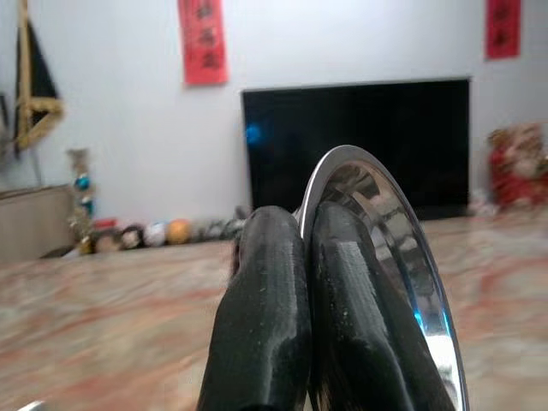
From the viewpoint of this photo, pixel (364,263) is 6.8 centimetres away.
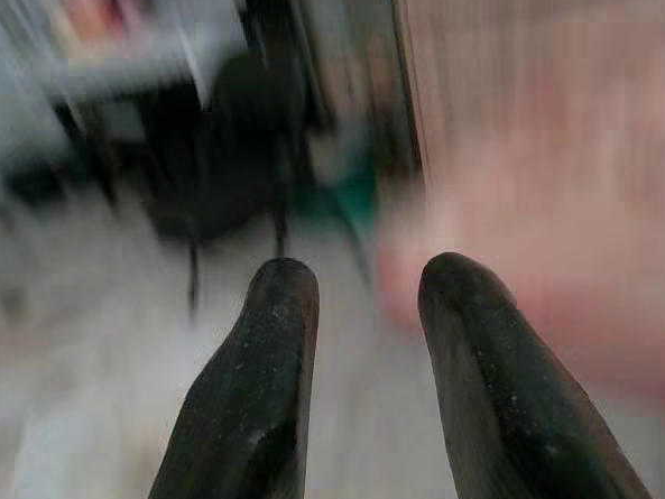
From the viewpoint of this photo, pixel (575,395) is 5.9 centimetres away.
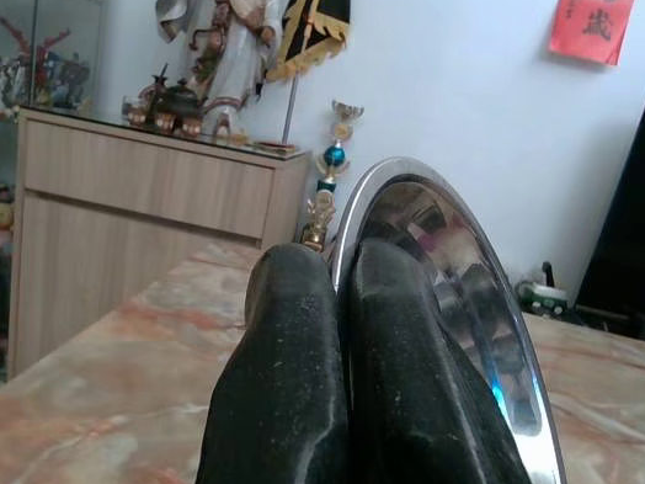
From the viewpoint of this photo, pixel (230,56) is 124.1 centimetres away.
